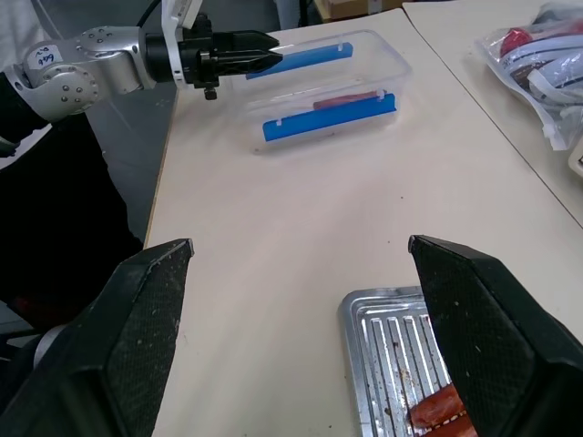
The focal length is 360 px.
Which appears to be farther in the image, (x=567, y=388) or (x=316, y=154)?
(x=316, y=154)

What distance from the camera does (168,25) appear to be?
13.10 inches

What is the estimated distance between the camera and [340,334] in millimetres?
268

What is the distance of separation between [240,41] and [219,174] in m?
0.140

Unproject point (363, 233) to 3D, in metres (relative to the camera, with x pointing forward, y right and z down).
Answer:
(0.324, 0.071, 0.014)

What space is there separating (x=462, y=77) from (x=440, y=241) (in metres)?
0.457

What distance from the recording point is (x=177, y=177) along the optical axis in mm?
400

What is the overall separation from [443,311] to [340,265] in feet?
0.726

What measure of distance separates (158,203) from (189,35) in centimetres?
17.1

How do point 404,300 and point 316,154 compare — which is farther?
point 316,154

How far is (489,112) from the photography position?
1.354ft

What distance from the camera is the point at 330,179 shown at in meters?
0.377

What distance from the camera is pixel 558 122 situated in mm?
332

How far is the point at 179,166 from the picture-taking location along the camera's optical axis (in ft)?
1.353

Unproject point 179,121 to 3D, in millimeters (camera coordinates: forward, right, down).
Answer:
(469, -136, -126)

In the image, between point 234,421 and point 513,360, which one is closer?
point 513,360

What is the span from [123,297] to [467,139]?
41.0 cm

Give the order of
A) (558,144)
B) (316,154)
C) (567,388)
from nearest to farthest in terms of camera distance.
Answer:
(567,388)
(558,144)
(316,154)

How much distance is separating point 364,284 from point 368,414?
0.314ft

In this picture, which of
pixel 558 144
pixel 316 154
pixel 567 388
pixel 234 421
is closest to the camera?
pixel 567 388

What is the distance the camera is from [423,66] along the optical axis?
1.604ft

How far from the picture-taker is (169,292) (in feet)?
0.277

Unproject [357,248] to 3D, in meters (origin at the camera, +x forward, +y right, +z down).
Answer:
(0.313, 0.064, 0.027)
